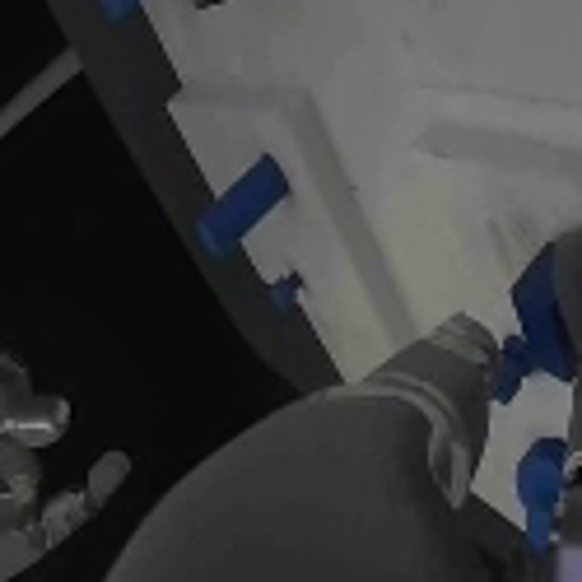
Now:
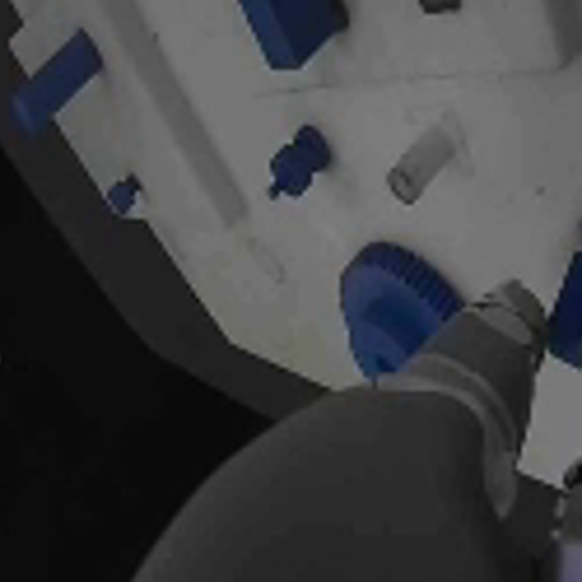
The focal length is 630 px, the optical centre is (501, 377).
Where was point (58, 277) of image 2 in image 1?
[154, 239]
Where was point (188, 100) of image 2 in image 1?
[380, 251]
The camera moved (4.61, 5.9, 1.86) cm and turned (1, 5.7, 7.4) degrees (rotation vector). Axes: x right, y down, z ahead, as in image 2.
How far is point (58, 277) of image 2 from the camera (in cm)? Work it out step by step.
Same point in image 1: (154, 239)
Lens distortion: too large to triangulate
Depth ≈ 114.1 cm
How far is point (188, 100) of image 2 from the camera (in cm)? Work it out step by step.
Same point in image 1: (380, 251)
Lens distortion: too large to triangulate
Depth ≈ 21.9 cm
